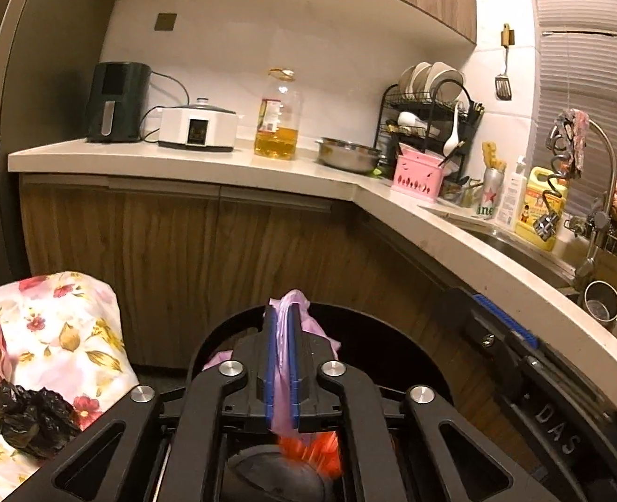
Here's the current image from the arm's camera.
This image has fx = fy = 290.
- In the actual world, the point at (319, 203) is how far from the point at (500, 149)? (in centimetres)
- ~73.6 centimetres.
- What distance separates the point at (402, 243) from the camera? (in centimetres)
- ~55.6 centimetres.
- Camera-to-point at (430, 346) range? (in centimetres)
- ~44.1 centimetres.
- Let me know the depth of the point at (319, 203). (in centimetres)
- ~73.1 centimetres.
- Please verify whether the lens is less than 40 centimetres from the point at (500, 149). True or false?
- False.
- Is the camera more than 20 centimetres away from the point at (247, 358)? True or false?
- False.
